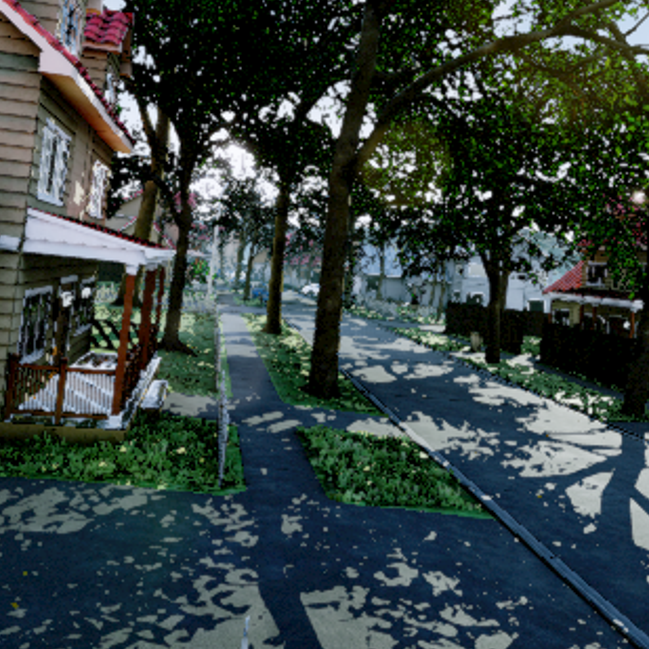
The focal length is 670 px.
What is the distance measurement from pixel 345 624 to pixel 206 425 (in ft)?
24.1

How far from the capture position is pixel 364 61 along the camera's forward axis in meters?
17.5

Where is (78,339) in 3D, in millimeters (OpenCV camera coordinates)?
(-6237, 288, 17208)

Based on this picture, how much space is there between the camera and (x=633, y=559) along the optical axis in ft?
33.2

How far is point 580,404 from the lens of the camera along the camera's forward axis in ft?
75.2

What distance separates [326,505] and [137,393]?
5.66 meters

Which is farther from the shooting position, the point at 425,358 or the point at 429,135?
the point at 425,358

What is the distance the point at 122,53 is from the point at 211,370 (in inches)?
377

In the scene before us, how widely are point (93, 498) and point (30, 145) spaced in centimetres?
570

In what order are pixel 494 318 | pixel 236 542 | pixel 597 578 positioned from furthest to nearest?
1. pixel 494 318
2. pixel 597 578
3. pixel 236 542

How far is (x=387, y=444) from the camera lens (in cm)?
1480

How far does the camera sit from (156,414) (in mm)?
14196

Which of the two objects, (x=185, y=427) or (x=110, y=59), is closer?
(x=185, y=427)

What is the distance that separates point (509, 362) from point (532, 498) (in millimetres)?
20872

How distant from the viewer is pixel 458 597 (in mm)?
8133

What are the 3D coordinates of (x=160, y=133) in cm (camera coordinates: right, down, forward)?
(-946, -1115, 3775)

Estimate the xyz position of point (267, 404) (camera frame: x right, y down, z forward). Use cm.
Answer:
(-141, 190, 1712)

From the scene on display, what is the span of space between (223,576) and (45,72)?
26.5ft

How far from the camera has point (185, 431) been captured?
42.8ft

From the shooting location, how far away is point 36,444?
10903 mm

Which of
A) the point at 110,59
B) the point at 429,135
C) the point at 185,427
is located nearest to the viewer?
the point at 185,427

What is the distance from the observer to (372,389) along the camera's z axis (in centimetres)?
2178
